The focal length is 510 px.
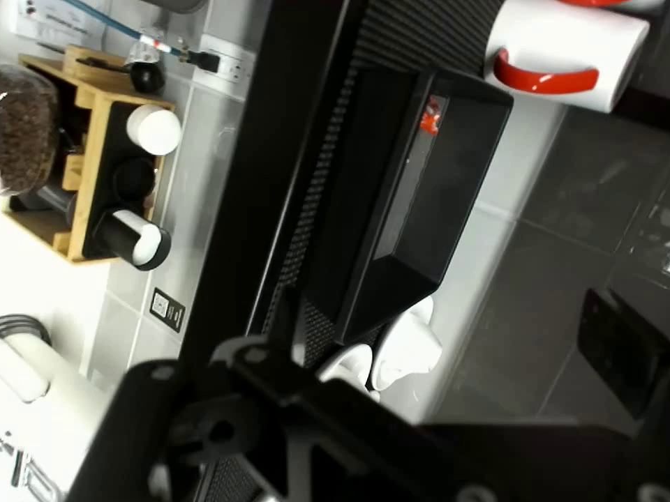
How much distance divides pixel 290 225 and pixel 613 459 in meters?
0.237

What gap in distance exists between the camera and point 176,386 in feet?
0.338

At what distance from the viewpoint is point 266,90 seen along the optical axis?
11.36 inches

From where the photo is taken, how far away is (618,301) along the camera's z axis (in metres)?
0.143

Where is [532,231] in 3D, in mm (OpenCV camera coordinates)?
(211, -21, 544)

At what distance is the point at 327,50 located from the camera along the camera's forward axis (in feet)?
0.882

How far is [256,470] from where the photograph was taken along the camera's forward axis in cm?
11.2

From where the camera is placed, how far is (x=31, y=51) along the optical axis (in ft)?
2.378

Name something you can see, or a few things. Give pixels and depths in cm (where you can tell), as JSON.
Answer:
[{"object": "black mesh-topped shelf", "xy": [297, 259]}, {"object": "white mug", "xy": [573, 56], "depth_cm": 40.5}, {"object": "black box", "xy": [443, 198]}]

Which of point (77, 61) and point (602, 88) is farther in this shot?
point (77, 61)

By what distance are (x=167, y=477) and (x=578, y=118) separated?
0.529 metres

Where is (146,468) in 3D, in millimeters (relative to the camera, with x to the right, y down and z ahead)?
(-30, 35, 82)

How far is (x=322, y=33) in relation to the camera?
0.879ft

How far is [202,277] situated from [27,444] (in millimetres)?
642

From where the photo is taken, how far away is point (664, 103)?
472 millimetres

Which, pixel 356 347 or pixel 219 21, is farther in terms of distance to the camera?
pixel 219 21

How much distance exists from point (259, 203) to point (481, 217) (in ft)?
1.082

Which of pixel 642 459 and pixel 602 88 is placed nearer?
pixel 642 459
